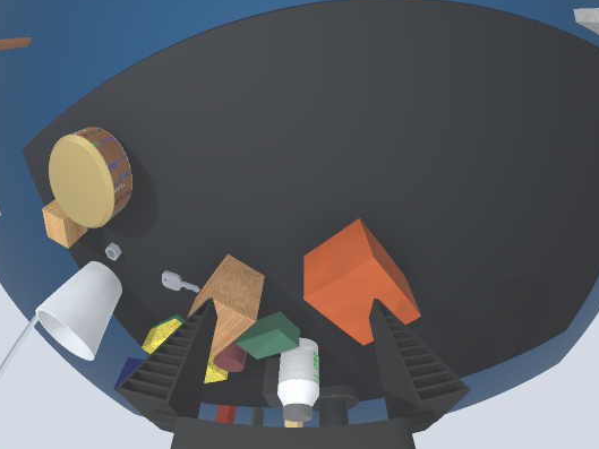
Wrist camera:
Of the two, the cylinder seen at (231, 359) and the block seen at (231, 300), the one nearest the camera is the block.
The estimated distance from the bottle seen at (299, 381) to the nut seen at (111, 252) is 24.3cm.
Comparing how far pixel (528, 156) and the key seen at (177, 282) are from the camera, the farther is the key seen at (177, 282).
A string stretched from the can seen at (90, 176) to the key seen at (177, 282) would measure 13.7cm.
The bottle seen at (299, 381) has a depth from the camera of 23.3cm.
